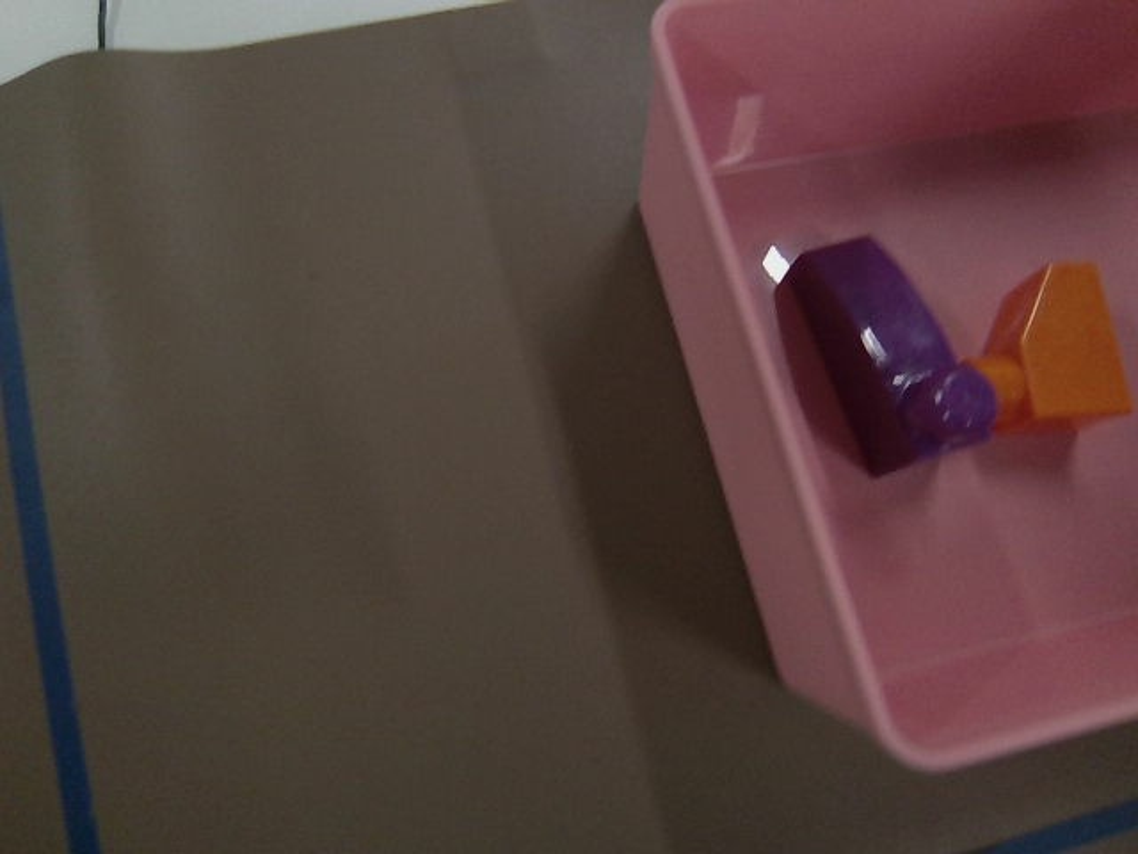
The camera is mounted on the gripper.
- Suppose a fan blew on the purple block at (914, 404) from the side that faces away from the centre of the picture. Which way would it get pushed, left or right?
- left
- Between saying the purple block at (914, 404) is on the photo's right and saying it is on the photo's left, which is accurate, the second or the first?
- the first
